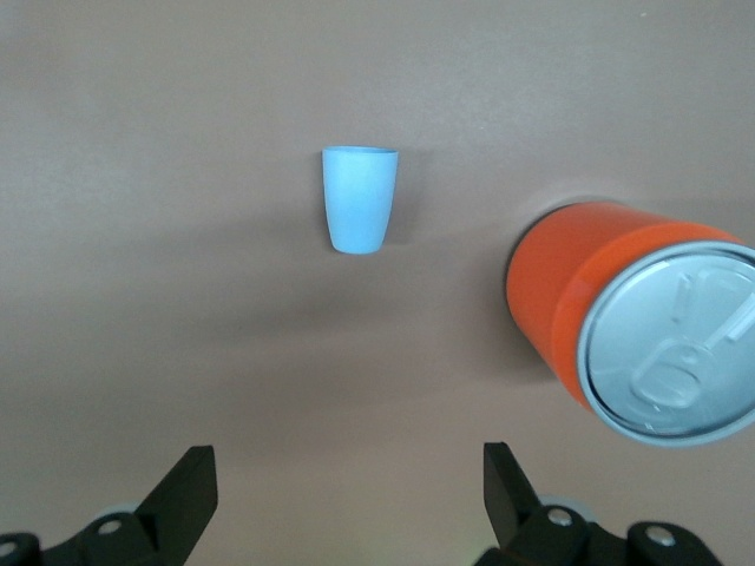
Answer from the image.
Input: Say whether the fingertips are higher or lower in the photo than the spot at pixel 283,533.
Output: higher
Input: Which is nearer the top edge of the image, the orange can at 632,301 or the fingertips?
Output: the orange can at 632,301
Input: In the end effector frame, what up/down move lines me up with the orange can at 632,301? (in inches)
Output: up 1.1
